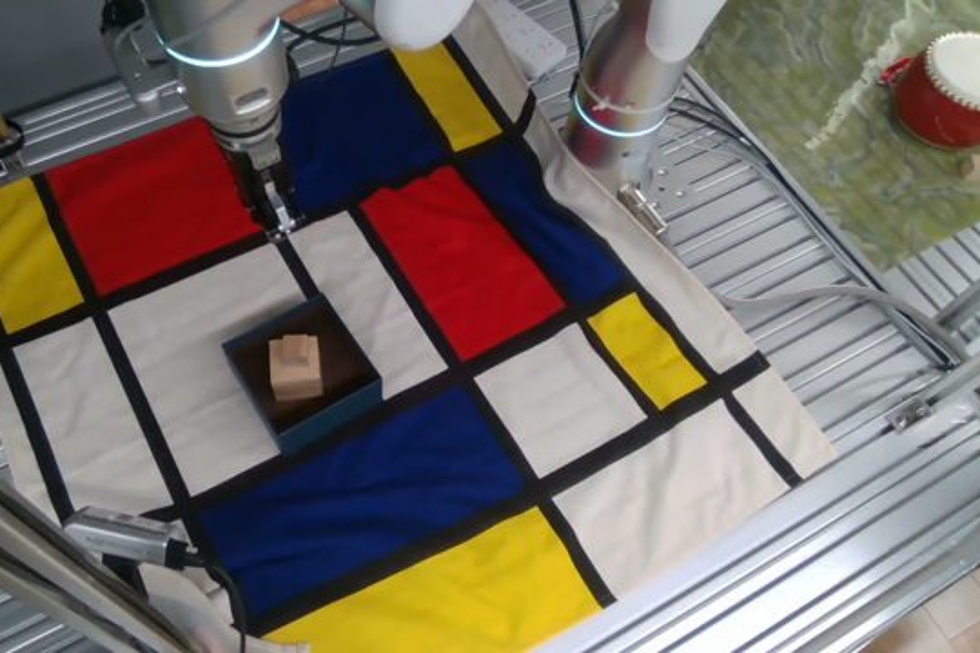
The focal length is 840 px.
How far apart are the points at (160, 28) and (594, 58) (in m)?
0.574
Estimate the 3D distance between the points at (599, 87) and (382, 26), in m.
0.501
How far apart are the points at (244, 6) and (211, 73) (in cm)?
7.4
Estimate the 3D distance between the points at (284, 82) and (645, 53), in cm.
45.5
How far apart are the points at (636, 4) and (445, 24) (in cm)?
37.6
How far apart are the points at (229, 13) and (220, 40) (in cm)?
2.5
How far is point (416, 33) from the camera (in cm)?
62.2
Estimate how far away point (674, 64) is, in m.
0.984
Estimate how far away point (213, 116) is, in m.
0.725
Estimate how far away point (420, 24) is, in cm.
61.6
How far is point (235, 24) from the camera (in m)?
0.638
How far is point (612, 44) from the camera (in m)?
0.988
